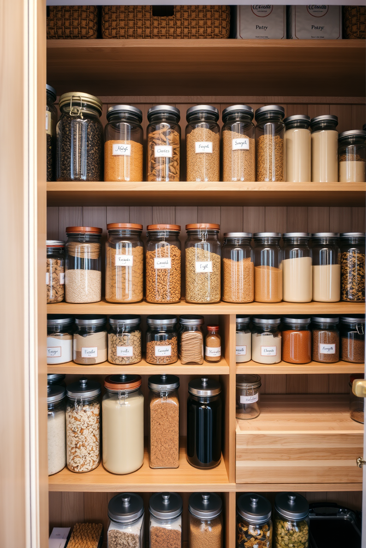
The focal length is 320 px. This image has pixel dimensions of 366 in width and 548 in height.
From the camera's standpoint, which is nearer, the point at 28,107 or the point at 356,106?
the point at 28,107

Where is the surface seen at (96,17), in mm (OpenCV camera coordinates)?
(-280, -834, 1054)

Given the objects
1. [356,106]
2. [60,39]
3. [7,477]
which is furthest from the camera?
[356,106]

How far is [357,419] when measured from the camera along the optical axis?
1.14 meters

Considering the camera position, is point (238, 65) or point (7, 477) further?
point (238, 65)

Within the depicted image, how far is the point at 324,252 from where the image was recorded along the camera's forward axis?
3.67 ft

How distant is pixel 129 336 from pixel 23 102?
2.32 feet

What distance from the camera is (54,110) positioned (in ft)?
3.50

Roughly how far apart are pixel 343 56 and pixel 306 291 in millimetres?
757

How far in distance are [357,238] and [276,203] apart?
0.32 meters

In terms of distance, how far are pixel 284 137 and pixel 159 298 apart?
26.2 inches

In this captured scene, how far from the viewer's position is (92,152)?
3.36ft

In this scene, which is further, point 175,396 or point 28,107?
point 175,396

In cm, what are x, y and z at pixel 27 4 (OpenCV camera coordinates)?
(-34, -60, 72)

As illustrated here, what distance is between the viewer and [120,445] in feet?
3.50

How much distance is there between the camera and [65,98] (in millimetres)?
1010

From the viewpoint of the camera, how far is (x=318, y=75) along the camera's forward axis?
1145 millimetres

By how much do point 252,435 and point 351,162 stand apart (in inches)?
36.6

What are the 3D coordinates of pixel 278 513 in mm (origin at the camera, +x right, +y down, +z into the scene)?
(331, 832, 1124)

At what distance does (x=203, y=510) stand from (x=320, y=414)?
524 millimetres

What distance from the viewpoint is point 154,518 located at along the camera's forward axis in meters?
1.10

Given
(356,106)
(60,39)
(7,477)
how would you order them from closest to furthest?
(7,477), (60,39), (356,106)

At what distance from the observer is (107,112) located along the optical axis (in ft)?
3.41
